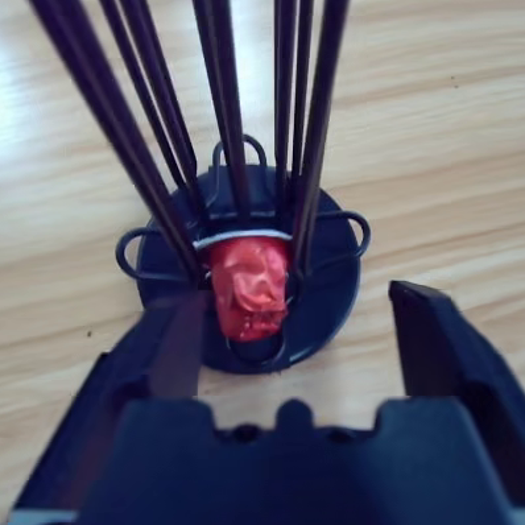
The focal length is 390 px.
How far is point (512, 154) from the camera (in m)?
0.23
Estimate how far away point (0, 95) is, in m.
0.22
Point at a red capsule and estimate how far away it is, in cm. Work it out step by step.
Position in the image: (252, 289)
Endpoints: (214, 295), (286, 280)
Apparent size = sqrt((286 - 214)^2 + (295 - 280)^2) = 74 px
Real size ≈ 2.4 cm
Distance = focal length * real size / apparent size = 390 * 2.4 / 74 = 12.6 cm
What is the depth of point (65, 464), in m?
0.06
